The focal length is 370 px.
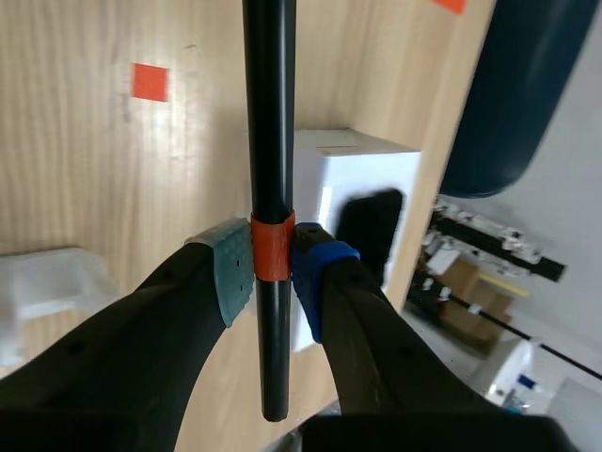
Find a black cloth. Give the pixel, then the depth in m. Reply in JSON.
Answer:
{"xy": [372, 221], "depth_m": 0.272}

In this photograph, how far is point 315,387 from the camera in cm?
50.1

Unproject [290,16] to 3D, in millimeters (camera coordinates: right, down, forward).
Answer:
(-4, -47, 82)

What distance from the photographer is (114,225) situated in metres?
0.23

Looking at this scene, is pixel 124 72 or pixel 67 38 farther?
pixel 124 72

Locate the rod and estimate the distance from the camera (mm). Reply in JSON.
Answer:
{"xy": [270, 132], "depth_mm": 92}

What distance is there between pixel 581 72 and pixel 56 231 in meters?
1.41

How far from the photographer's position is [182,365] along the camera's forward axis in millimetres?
78

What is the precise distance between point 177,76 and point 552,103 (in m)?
0.47

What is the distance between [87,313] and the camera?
24.0cm

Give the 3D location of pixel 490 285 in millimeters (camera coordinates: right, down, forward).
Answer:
(1188, 400, 2368)

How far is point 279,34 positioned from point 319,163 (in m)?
0.14

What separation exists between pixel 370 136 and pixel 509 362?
2.00m

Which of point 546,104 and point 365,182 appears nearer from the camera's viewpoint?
point 365,182

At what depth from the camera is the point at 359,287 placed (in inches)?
3.21

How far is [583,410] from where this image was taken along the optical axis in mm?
1909

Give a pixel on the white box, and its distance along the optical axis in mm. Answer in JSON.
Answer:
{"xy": [362, 184], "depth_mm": 255}

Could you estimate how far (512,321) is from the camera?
2320 millimetres

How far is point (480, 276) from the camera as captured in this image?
2408mm

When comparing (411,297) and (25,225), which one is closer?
(25,225)
